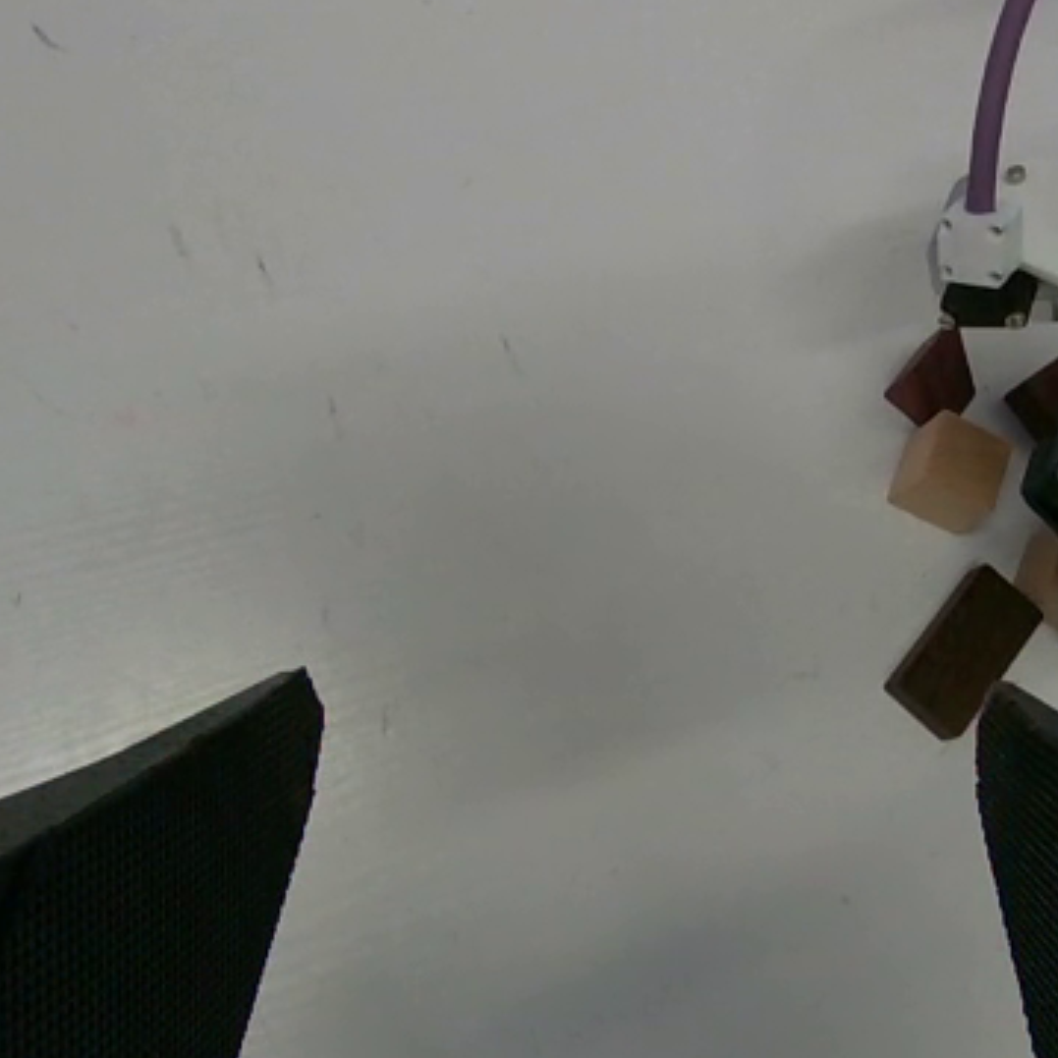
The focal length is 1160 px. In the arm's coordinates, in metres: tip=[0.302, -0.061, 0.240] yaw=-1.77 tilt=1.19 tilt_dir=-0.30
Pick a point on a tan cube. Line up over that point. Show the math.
Tan cube: pixel (947, 481)
Where the gripper would land: (488, 823)
Error right in the picture ≈ 0.151 m
Error up in the picture ≈ 0.120 m
Picture right, in the arm's axes = (cos(yaw), sin(yaw)) = (cos(-1.77), sin(-1.77)) = (-0.198, -0.980)
Picture up, in the arm's axes = (-sin(yaw), cos(yaw)) = (0.980, -0.198)
Move = error right * picture right + error up * picture up = 0.151 * (-0.198, -0.980) + 0.120 * (0.980, -0.198) = (0.088, -0.172) m
New position = tip + move = (0.302, -0.061) + (0.088, -0.172) = (0.390, -0.233) m
Length of the move = sqrt(0.088^2 + (-0.172)^2) = 0.193 m
Lined up before the move (within 0.02 m)? 0.193 >= 0.02, so no
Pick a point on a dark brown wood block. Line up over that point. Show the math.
Dark brown wood block: pixel (988, 620)
Where the gripper would land: (488, 823)
Error right in the picture ≈ 0.172 m
Error up in the picture ≈ 0.076 m
Picture right, in the arm's axes = (cos(yaw), sin(yaw)) = (cos(-1.77), sin(-1.77)) = (-0.198, -0.980)
Picture up, in the arm's axes = (-sin(yaw), cos(yaw)) = (0.980, -0.198)
Move = error right * picture right + error up * picture up = 0.172 * (-0.198, -0.980) + 0.076 * (0.980, -0.198) = (0.040, -0.184) m
New position = tip + move = (0.302, -0.061) + (0.040, -0.184) = (0.342, -0.245) m
Length of the move = sqrt(0.040^2 + (-0.184)^2) = 0.188 m
Lined up before the move (within 0.02 m)? 0.188 >= 0.02, so no
